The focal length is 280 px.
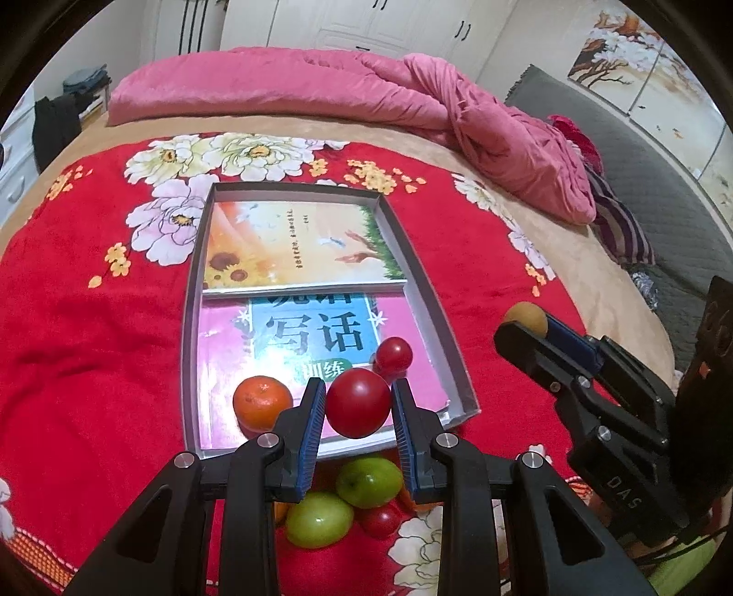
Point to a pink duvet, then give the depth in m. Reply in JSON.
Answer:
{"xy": [367, 91], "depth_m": 0.546}

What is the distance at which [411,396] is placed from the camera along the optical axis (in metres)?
0.103

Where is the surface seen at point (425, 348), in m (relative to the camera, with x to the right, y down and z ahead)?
(0.064, 0.034, 0.272)

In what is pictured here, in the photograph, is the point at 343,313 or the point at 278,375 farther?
the point at 343,313

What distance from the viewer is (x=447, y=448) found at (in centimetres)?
7.3

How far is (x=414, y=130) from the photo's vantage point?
65.8cm

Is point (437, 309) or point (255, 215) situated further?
point (255, 215)

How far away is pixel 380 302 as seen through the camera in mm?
287

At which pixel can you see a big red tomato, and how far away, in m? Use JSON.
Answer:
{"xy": [358, 404], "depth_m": 0.109}

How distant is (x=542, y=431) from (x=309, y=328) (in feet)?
0.905

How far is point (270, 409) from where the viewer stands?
6.62 inches

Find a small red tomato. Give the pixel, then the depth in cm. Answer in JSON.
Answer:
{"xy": [394, 354], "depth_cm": 22.9}

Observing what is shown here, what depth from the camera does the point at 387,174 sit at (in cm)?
42.4

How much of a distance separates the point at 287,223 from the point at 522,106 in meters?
2.126

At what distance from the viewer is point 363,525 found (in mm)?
169

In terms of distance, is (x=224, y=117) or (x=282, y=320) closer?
(x=282, y=320)

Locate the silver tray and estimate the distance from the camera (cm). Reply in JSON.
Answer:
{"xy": [438, 316], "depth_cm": 27.0}

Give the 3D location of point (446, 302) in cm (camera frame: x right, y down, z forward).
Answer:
(9.7, -1.3, 31.0)

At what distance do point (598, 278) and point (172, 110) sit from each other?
1117 mm

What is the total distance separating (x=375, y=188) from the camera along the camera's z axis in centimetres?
39.9

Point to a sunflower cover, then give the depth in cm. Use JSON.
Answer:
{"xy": [293, 245], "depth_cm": 28.5}

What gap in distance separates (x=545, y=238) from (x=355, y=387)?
2.088ft

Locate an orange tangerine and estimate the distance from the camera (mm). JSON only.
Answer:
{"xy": [262, 401], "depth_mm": 168}
